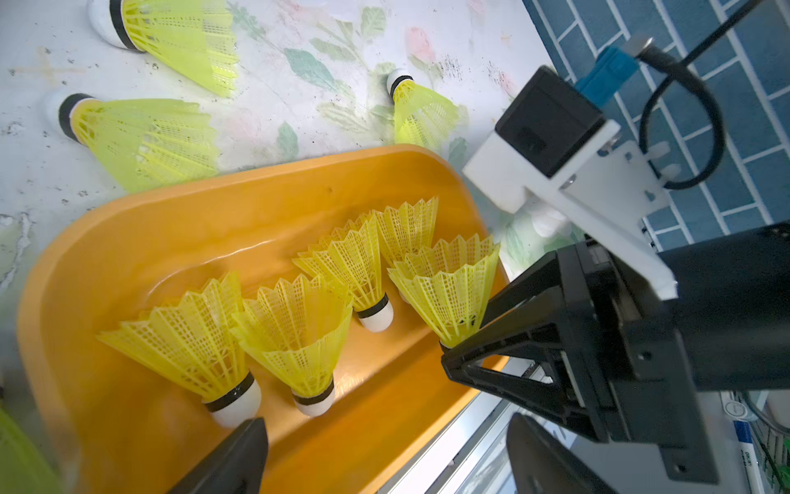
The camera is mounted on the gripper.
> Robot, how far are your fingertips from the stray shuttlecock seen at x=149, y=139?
18.2 centimeters.
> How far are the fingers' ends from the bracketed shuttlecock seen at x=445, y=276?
7.6 centimeters.
